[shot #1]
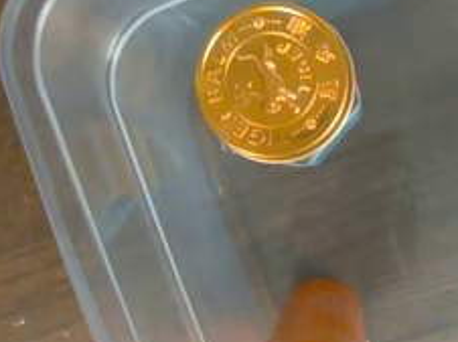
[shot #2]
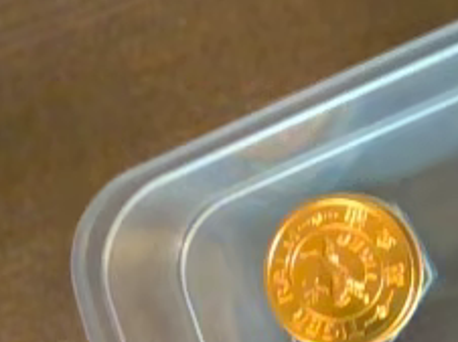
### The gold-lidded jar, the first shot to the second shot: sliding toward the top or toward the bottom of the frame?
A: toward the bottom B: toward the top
A

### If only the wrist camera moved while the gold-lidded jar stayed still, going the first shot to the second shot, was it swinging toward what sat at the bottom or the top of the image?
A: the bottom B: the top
B

